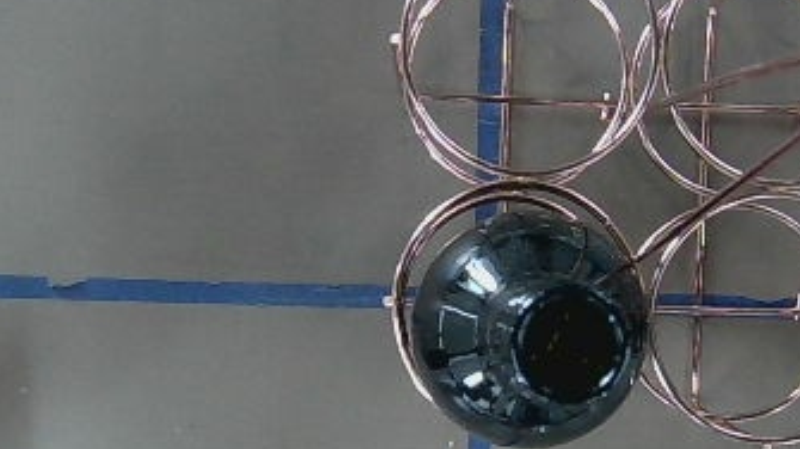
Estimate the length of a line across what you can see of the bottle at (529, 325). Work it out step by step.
True span ≈ 6.9 cm
Endpoints: (485, 438), (571, 223)
Span in pixels = sqrt((571 - 485)^2 + (438 - 223)^2) = 232 px
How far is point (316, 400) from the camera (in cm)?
48.6
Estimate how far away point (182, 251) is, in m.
0.48
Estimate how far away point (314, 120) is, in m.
0.48
